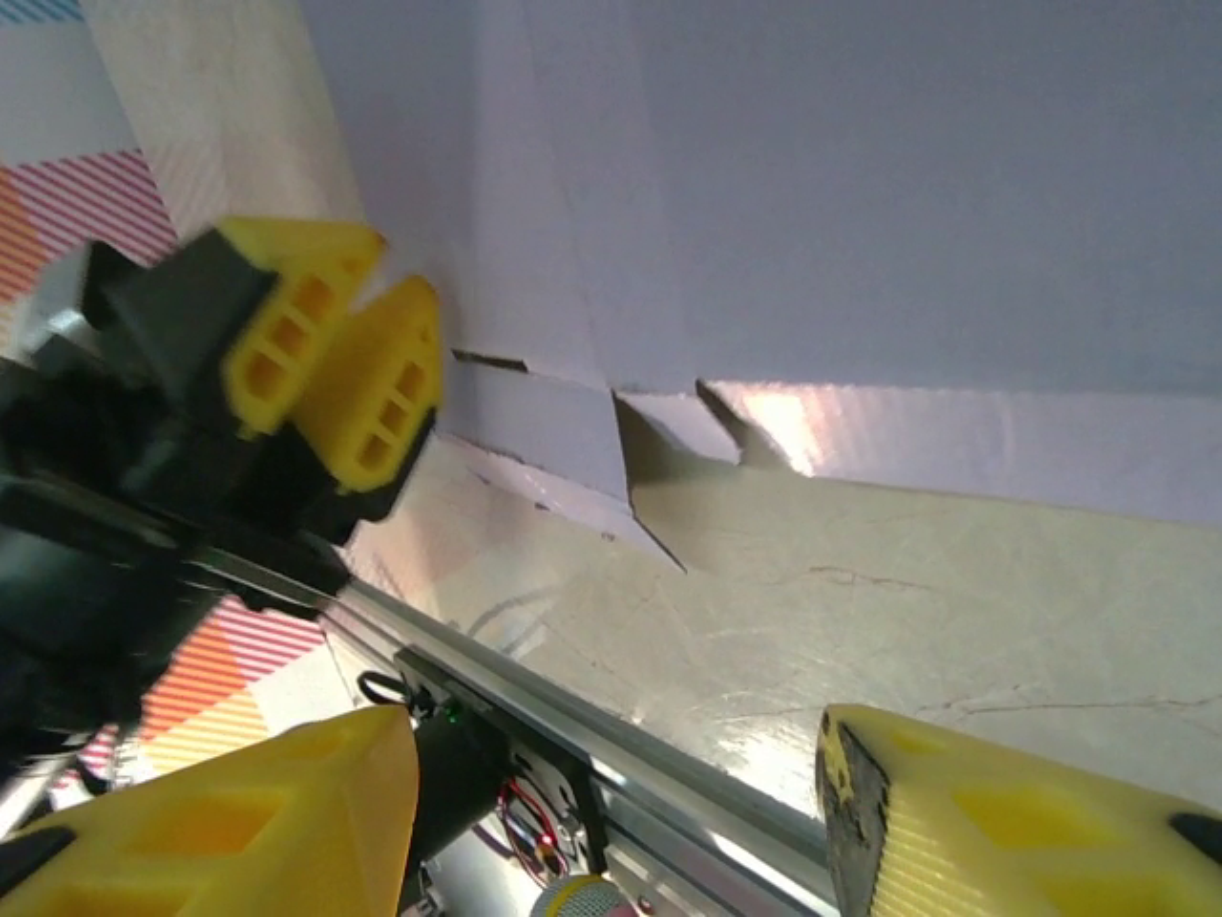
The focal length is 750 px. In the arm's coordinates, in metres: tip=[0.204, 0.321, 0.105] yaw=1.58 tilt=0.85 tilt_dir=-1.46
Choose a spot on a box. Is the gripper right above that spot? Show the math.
Box: pixel (860, 213)
Where the gripper would land: (970, 474)
Gap right in the picture ≈ -0.032 m
Gap up in the picture ≈ 0.045 m
Picture right, in the arm's axes = (cos(yaw), sin(yaw)) = (cos(1.58), sin(1.58)) = (-0.009, 1.000)
Picture up, in the arm's axes = (-sin(yaw), cos(yaw)) = (-1.000, -0.009)
Move = gap right × picture right + gap up × picture up = -0.032 × (-0.009, 1.000) + 0.045 × (-1.000, -0.009) = (-0.045, -0.032) m
Goal = tip + move = (0.204, 0.321) + (-0.045, -0.032) = (0.159, 0.289) m
Length of the move = √((-0.045)² + (-0.032)²) = 0.055 m
Lined up (within 0.02 m)? 0.055 ≥ 0.02, so no
